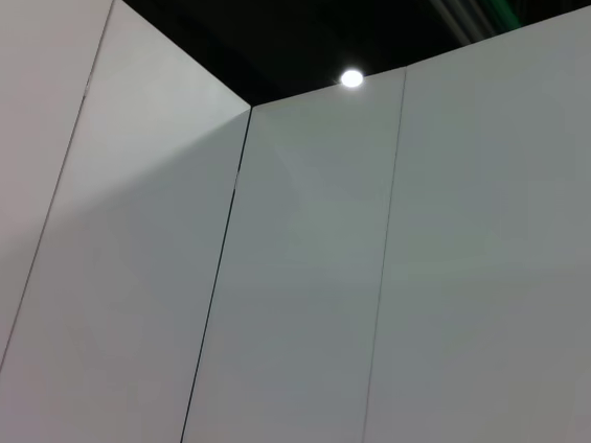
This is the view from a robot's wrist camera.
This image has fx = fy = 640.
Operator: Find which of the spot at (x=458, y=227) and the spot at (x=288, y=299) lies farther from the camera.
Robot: Of the spot at (x=458, y=227) and the spot at (x=288, y=299), the more remote from the camera is the spot at (x=288, y=299).
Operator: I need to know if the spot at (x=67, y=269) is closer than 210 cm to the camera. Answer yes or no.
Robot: yes
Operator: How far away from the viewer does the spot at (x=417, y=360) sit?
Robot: By my estimate, the spot at (x=417, y=360) is 97.8 cm from the camera.
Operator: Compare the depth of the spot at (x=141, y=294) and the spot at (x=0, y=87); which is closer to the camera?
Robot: Of the spot at (x=141, y=294) and the spot at (x=0, y=87), nearest the camera position is the spot at (x=0, y=87).
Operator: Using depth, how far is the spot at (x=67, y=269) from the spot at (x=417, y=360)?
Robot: The actual distance between the spot at (x=67, y=269) and the spot at (x=417, y=360) is close to 58.5 cm.
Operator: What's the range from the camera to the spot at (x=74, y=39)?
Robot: Relative to the camera, the spot at (x=74, y=39) sits at a depth of 111.5 cm.
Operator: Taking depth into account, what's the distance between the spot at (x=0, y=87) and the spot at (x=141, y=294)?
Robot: A straight line from the spot at (x=0, y=87) to the spot at (x=141, y=294) would be 41.8 cm long.
